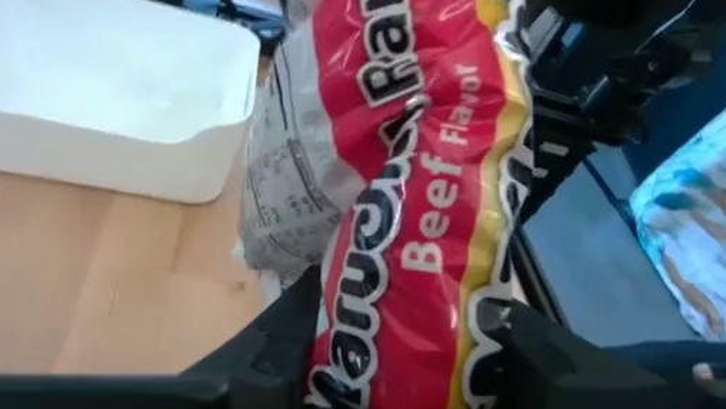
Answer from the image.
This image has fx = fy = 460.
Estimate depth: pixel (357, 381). Looks like 2.7 in.
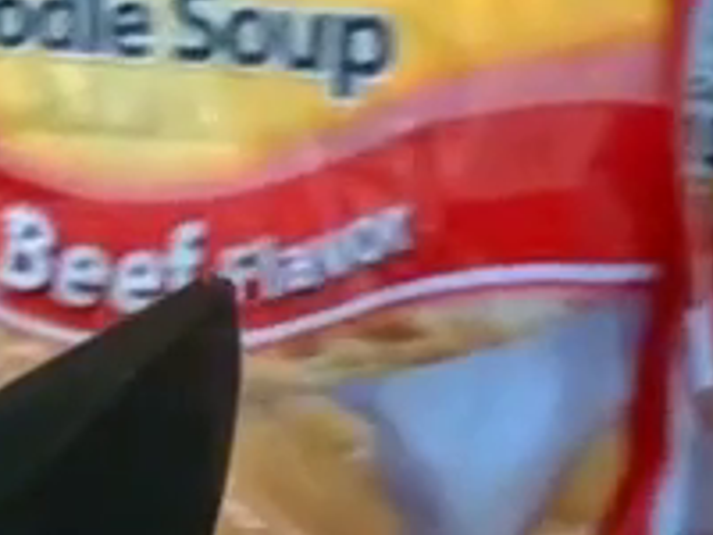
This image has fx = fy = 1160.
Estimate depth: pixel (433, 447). Looks like 4.6 in.
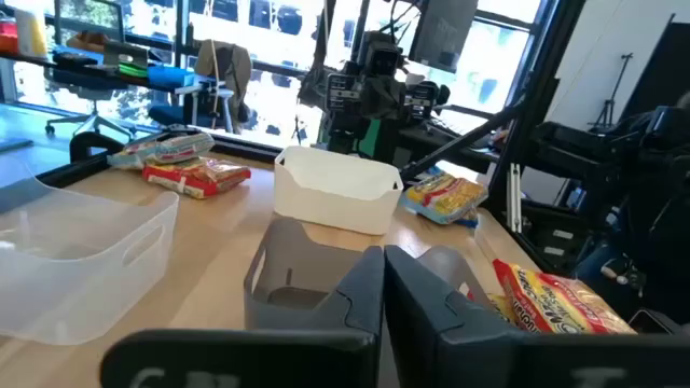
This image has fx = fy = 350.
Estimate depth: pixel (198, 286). Looks like 14.0 in.
